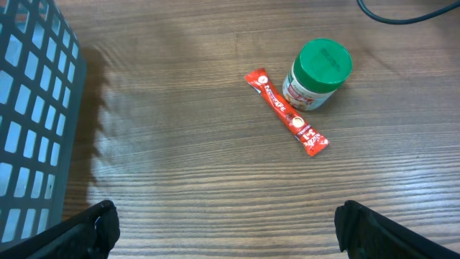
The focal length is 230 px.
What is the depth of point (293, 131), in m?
0.331
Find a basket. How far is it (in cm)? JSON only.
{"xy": [42, 61], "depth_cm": 24.1}
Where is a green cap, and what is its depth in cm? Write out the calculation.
Pixel: (323, 64)
Opposite edges: (307, 89), (338, 43)
Size in the image = sqrt((338 - 307)**2 + (89 - 43)**2) = 55 px
Physical size ~ 6.9 cm
Distance from the camera = focal length * physical size / size in the image = 230 * 6.9 / 55 = 28.9 cm
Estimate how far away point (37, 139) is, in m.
0.231
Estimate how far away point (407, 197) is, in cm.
31.8
